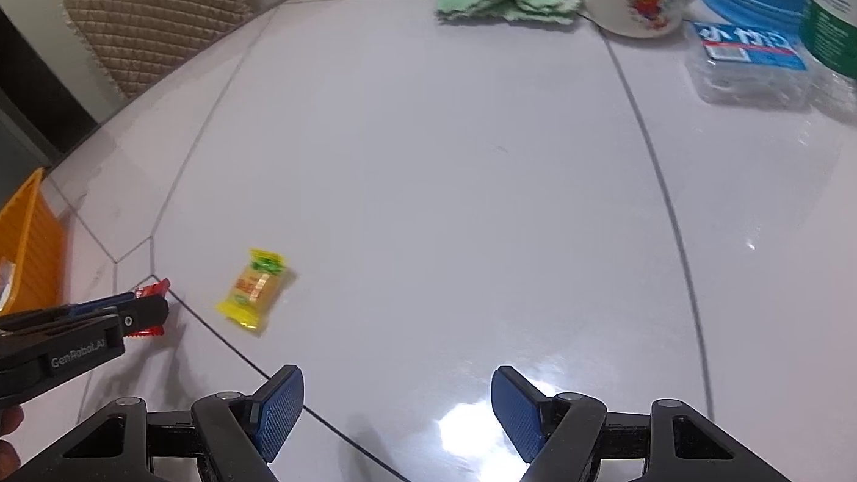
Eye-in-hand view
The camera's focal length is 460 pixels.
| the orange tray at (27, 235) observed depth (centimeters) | 30.7 |
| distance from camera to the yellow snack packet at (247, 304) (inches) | 9.8 |
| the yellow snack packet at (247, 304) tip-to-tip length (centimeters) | 4.6 |
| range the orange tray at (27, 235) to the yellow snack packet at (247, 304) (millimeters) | 259 |
